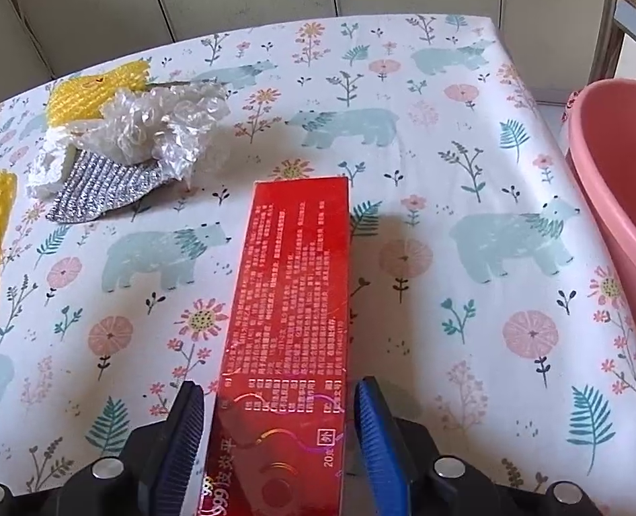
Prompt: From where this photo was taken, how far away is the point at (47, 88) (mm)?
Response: It's roughly 335 mm from the lens.

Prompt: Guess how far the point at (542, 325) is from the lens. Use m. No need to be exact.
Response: Somewhere near 0.14 m.

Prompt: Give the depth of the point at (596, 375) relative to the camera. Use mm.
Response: I'd estimate 122 mm.

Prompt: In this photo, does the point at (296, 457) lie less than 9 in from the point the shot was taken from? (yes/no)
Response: yes

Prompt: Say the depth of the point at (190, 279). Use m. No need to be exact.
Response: Somewhere near 0.18 m.

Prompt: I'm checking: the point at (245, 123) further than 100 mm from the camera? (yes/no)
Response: yes

